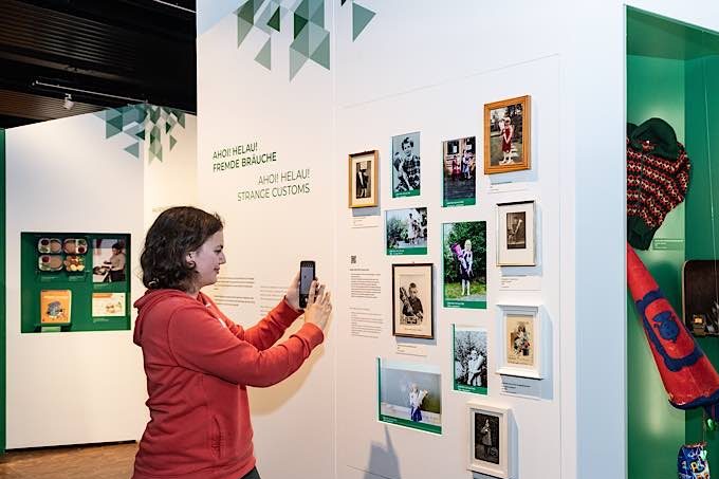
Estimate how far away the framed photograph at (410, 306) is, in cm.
274.0
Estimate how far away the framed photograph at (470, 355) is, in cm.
255.7
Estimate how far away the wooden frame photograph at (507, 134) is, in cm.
238.7
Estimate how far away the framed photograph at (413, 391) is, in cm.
277.7
